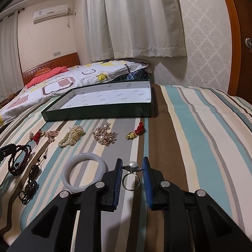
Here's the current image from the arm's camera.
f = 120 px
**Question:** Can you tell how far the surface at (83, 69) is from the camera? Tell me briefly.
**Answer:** Looks like 101.8 centimeters.

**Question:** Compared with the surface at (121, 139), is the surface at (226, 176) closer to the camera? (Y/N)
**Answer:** Y

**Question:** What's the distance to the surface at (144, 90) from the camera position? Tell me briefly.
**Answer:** About 40.7 centimeters.

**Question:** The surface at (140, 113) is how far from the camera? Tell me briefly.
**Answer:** The depth is 25.8 centimeters.

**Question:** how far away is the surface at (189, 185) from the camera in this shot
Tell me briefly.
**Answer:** Roughly 11.8 centimeters from the viewpoint.

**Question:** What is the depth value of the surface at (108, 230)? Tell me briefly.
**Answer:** That's 8.7 centimeters.

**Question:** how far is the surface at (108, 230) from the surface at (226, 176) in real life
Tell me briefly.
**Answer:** approx 16.7 centimeters

